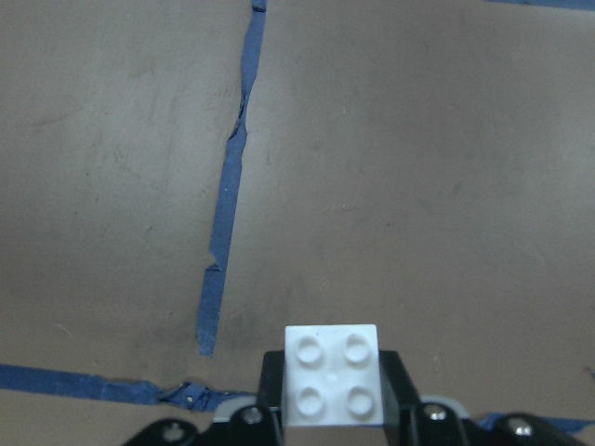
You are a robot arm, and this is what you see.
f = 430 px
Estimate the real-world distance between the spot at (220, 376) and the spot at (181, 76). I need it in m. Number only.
0.162
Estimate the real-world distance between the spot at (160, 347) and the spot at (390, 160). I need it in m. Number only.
0.146
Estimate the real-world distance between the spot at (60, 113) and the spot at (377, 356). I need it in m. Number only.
0.207
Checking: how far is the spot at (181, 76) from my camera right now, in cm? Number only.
24.2
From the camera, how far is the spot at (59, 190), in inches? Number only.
8.7
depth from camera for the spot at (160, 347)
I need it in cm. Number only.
19.6
